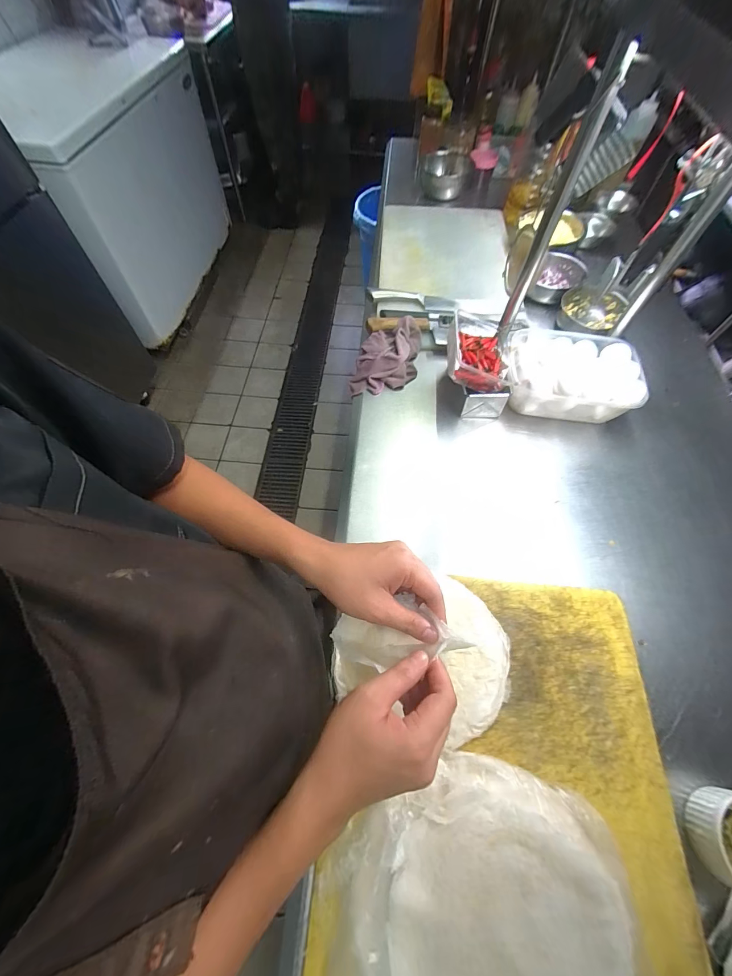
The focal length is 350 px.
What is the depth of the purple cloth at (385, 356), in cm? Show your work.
Endpoints: (398, 318), (398, 391)
True span ≈ 15.2 cm
Span in the image = 391 − 318 = 73 px
Depth = focal length × true span ÷ span in the image = 350 × 15.2 ÷ 73 = 72.9 cm
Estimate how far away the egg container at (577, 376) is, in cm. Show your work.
Endpoints: (508, 370), (647, 385)
True span ≈ 27.1 cm
Span in the image = √((647 − 508)² + (385 − 370)²) = 140 px
Depth = focal length × true span ÷ span in the image = 350 × 27.1 ÷ 140 = 67.8 cm
